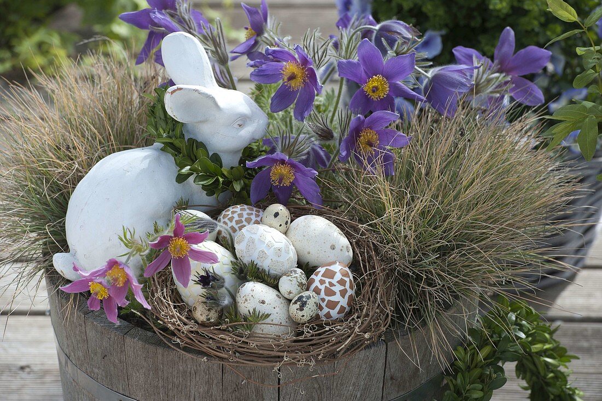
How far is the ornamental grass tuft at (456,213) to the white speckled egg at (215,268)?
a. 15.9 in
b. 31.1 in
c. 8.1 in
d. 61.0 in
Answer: c
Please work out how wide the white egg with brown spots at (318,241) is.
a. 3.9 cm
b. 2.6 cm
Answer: a
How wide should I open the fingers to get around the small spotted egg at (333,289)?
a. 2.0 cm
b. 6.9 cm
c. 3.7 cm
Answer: c
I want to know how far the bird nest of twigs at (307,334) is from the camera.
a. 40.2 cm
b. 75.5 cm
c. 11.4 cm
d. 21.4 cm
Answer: b
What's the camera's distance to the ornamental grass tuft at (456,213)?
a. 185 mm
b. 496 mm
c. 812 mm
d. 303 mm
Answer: c
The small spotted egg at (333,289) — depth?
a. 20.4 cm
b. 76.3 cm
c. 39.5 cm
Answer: b
